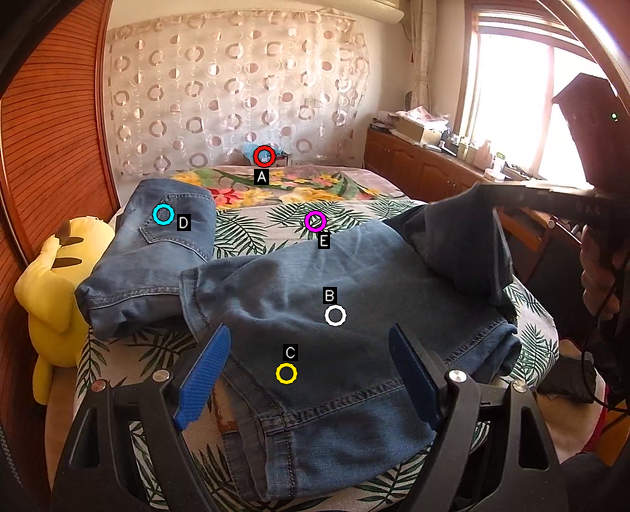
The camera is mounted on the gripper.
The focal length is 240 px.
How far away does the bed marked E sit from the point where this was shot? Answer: Somewhere near 16.1 in.
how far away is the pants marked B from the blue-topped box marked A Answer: Looks like 70.0 in.
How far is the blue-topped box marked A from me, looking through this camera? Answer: The camera is 67.2 in from the blue-topped box marked A.
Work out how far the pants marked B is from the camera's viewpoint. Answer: It's about 7.8 in away.
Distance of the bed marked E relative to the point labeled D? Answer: That's roughly 9.6 in.
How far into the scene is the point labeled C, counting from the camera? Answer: Roughly 6.3 in.
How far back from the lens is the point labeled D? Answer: 11.7 in from the camera.
